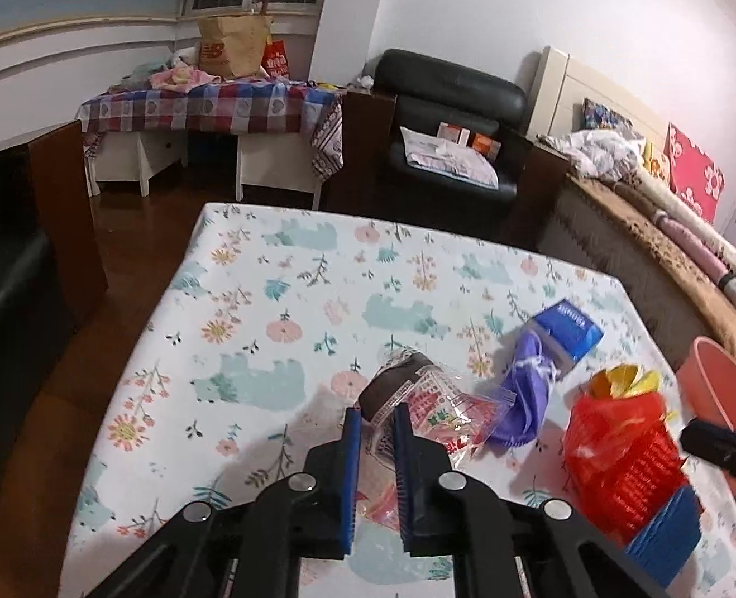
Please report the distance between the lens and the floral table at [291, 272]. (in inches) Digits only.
10.6

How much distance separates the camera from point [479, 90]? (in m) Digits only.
1.430

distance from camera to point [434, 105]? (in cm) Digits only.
144.8

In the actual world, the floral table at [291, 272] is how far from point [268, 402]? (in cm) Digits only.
11.9

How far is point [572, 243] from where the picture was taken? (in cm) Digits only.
111.6

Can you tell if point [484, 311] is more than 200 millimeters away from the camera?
yes

